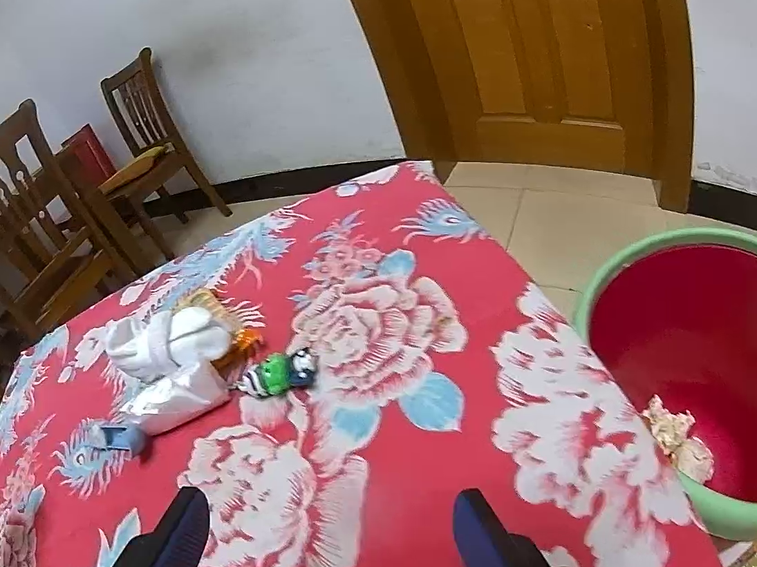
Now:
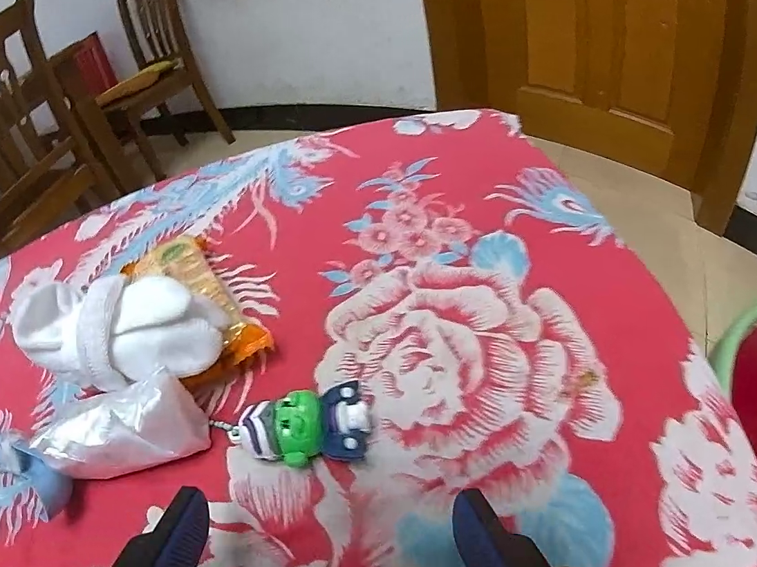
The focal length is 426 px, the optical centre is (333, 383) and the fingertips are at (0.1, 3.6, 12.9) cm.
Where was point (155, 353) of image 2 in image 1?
[193, 347]
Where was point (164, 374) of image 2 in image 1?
[200, 356]
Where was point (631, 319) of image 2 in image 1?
[482, 281]
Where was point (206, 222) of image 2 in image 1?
[215, 280]
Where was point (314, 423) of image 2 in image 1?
[282, 368]
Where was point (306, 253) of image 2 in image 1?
[280, 288]
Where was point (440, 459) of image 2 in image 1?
[354, 377]
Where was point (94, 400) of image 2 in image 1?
[160, 380]
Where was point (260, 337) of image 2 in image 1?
[254, 335]
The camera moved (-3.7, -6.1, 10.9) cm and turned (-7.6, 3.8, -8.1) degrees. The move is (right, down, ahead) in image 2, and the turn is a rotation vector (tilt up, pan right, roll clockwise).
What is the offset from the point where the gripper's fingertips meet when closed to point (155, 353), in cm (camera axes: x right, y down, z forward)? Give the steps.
Same point in image 1: (193, 347)
Lens distortion: small
Without the rotation = (193, 347) rotated by (7.6, -3.8, 8.1) degrees = (168, 265)
Parallax in y = 265 - 353 = -88 px
Pixels from centre = 265 - 383 = -118 px
Depth = (focal length · move down - pixels from centre · move ahead) / parallax = (426 · (-6.1) - (-118) · 10.9) / (-88) = (-2598.6 - (-1286.2)) / (-88) = -1312.4 / (-88) = 14.9 cm
Right of the camera ≈ -6.6 cm
Down from the camera ≈ -1.1 cm
From the fingertips = (right, down, depth) - fingertips = (-6.6, -1.1, 14.9) - (0.1, 3.6, 12.9) = (-6.7, -4.7, 2.0) cm
Would the fingertips close on that exact spot? no
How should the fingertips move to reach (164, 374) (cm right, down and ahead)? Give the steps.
Same point in image 1: (200, 356)
Lens distortion: small
Without the rotation = (200, 356) rotated by (7.6, -3.8, 8.1) degrees = (175, 276)
Parallax in y = 276 - 374 = -98 px
Pixels from centre = 276 - 383 = -107 px
Depth = (focal length · move down - pixels from centre · move ahead) / parallax = (426 · (-6.1) - (-107) · 10.9) / (-98) = (-2598.6 - (-1166.3)) / (-98) = -1432.3 / (-98) = 14.6 cm
Right of the camera ≈ -6.1 cm
Down from the camera ≈ -0.3 cm
From the fingertips = (right, down, depth) - fingertips = (-6.1, -0.3, 14.6) - (0.1, 3.6, 12.9) = (-6.2, -3.9, 1.7) cm
Would the fingertips close on that exact spot? no
